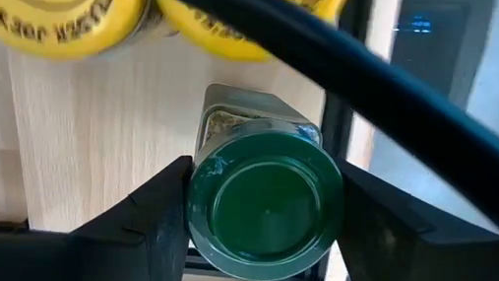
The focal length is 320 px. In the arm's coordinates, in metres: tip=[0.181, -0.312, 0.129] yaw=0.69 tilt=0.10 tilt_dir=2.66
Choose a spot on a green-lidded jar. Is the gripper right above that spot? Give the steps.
Green-lidded jar: pixel (264, 203)
Spot straight below the gripper: (260, 170)
Offset right in the picture ≈ -0.001 m
Offset up in the picture ≈ 0.001 m
Picture right, in the arm's axes = (cos(yaw), sin(yaw)) = (cos(0.69), sin(0.69)) = (0.771, 0.637)
Picture up, in the arm's axes = (-sin(yaw), cos(yaw)) = (-0.637, 0.771)
Move = offset right × picture right + offset up × picture up = -0.001 × (0.771, 0.637) + 0.001 × (-0.637, 0.771) = (-0.001, 0.000) m
Goal = tip + move = (0.181, -0.312) + (-0.001, 0.000) = (0.180, -0.312) m
Length of the move = √((-0.001)² + 0.000²) = 0.001 m
Lined up (within 0.02 m)? 0.001 < 0.02, so yes
